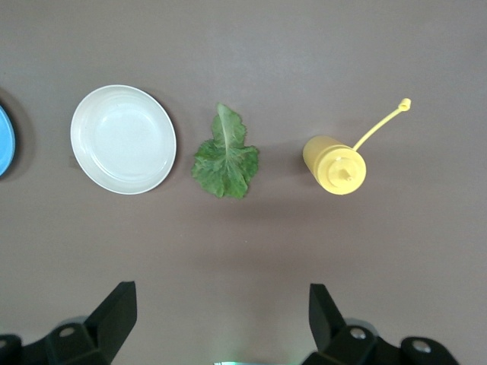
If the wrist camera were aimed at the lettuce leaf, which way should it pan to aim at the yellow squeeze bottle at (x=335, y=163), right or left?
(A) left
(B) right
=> (B)
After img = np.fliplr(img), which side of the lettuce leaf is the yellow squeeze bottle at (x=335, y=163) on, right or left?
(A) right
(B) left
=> (B)
